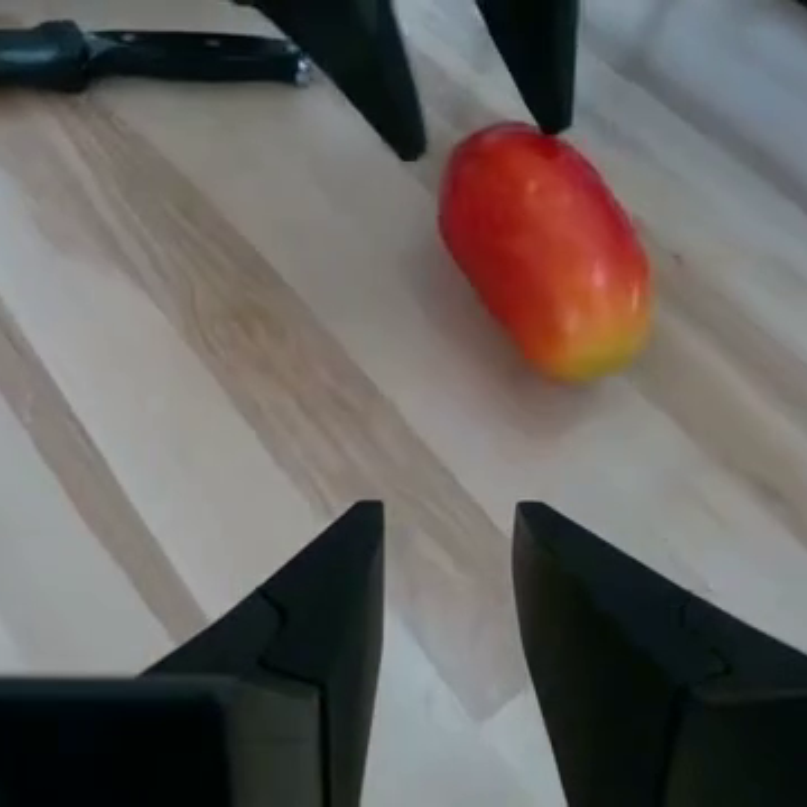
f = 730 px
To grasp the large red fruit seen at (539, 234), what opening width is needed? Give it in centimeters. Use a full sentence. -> The width of the large red fruit seen at (539, 234) is 5.5 cm.
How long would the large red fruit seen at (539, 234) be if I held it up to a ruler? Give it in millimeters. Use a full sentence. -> The longest side of the large red fruit seen at (539, 234) is approximately 98 mm.
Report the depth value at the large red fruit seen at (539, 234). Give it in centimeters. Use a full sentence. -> Seen from the camera, the large red fruit seen at (539, 234) lies at a depth of 23.9 cm.
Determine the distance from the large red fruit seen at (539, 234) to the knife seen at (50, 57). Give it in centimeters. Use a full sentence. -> The knife seen at (50, 57) lies at a distance from the large red fruit seen at (539, 234) of about 22.0 cm.
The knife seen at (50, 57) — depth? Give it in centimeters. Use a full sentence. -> The z-distance from the camera to the knife seen at (50, 57) is 30.3 cm.
